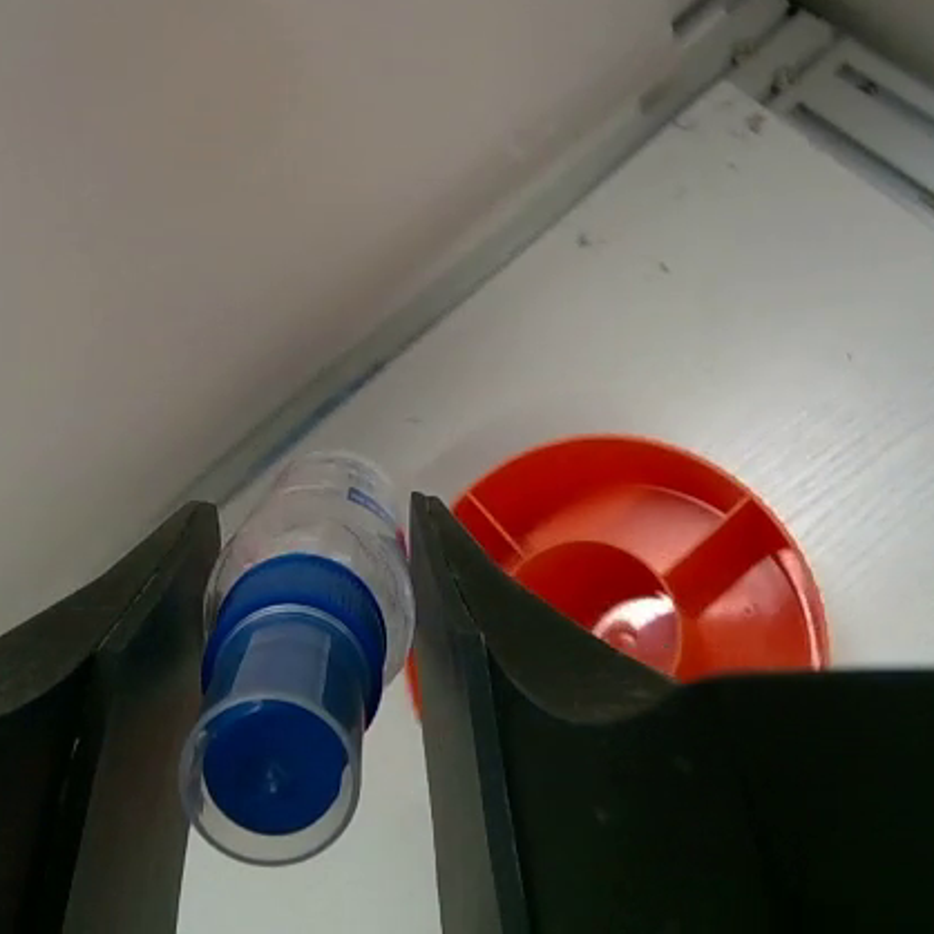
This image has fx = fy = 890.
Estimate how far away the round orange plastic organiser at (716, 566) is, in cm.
30.2
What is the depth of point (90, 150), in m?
0.344
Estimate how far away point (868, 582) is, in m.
0.365
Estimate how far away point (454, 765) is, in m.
0.086
